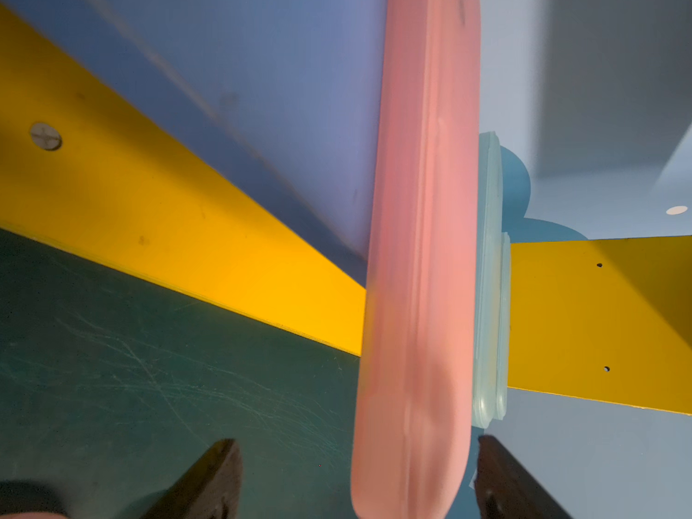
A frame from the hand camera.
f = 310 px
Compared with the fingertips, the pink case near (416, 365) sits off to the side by 0.014 m to the right.
